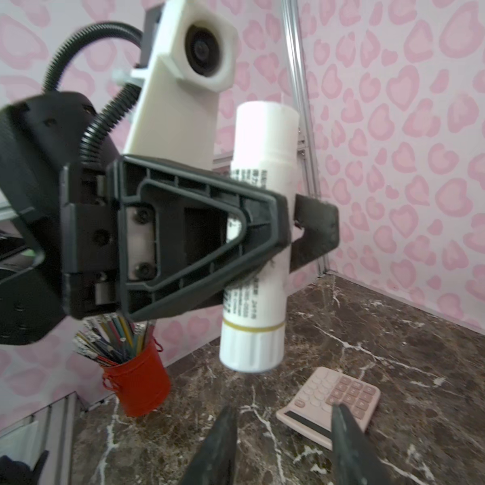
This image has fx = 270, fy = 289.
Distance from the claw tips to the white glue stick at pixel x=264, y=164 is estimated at 7.6 cm.
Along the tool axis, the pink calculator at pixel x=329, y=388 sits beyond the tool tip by 24.9 cm.
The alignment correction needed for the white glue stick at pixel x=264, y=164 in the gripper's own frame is 0.5 cm left and 6.8 cm up.
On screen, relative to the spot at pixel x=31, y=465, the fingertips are higher.
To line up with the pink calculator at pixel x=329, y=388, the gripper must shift right.
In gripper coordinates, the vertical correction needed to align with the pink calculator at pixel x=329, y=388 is 33.0 cm down.
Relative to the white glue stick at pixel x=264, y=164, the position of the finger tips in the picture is lower.
